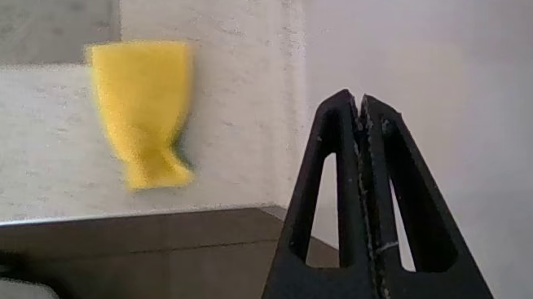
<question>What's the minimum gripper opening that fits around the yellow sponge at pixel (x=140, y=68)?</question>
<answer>54 mm</answer>
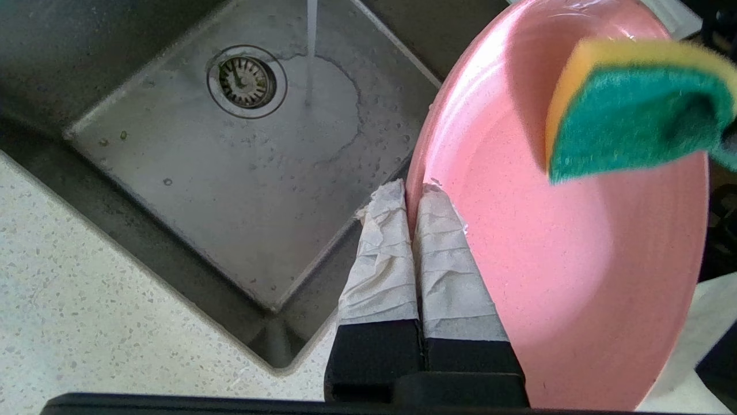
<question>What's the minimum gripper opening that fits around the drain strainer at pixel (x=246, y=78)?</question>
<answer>118 mm</answer>
